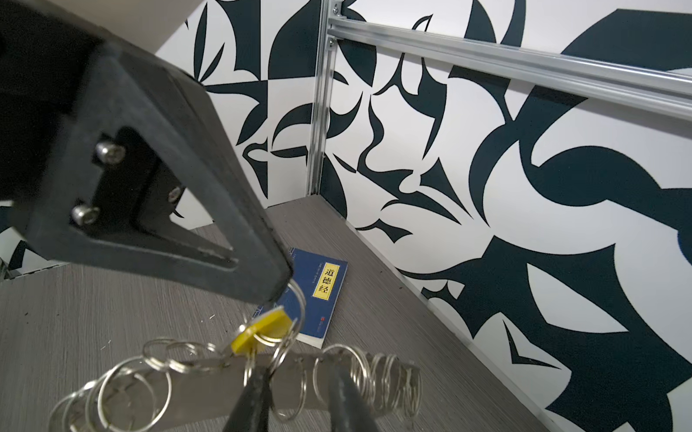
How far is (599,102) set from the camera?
0.378 m

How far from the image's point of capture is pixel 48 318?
424 mm

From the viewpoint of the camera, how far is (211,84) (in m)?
0.585

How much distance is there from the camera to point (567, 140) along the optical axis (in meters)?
0.409

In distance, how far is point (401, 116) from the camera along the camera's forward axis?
596 millimetres

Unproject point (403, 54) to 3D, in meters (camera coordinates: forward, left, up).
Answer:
(0.555, -0.100, 0.278)

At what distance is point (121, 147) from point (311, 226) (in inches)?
25.96

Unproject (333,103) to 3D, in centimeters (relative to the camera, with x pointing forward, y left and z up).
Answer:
(74.9, 3.9, 26.9)

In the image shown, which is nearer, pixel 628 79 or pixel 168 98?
pixel 168 98

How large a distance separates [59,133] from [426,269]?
2.052 ft

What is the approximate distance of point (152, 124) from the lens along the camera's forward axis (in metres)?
0.074

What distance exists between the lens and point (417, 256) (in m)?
0.647

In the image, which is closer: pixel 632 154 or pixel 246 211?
pixel 246 211

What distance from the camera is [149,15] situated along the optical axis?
9.0 centimetres

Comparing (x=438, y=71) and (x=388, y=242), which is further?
(x=388, y=242)

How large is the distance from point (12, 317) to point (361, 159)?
721mm

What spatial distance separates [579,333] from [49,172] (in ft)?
1.876
